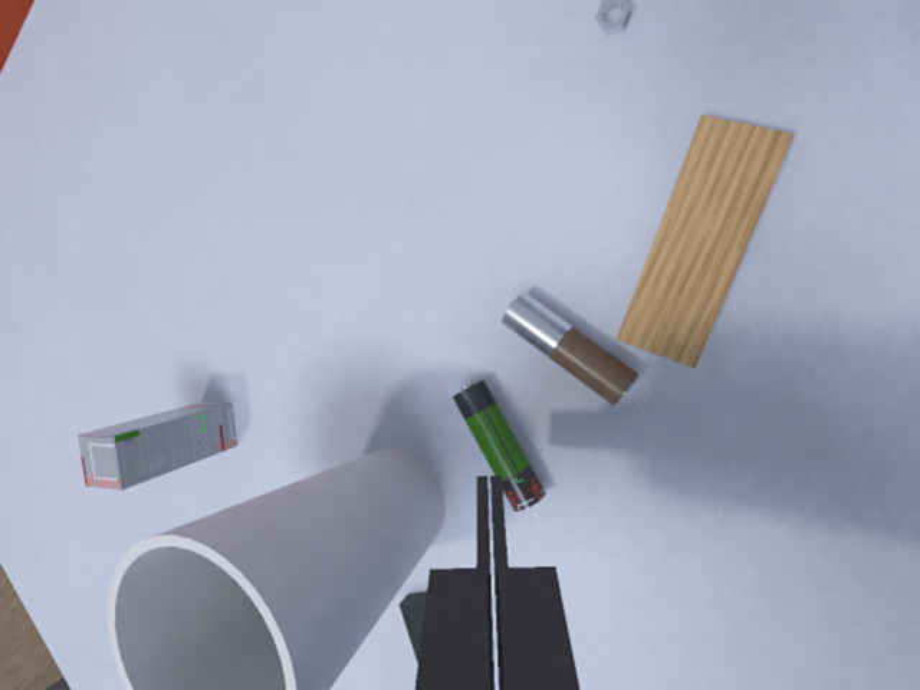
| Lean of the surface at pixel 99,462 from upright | 90° |
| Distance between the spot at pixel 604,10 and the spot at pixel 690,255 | 3 inches |
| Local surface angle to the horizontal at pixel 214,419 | 90° |
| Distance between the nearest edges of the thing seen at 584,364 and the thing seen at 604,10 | 4 inches |
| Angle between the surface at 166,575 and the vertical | 6° |
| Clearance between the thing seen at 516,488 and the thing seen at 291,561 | 1 inch |
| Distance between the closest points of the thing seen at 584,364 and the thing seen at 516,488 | 1 inch |
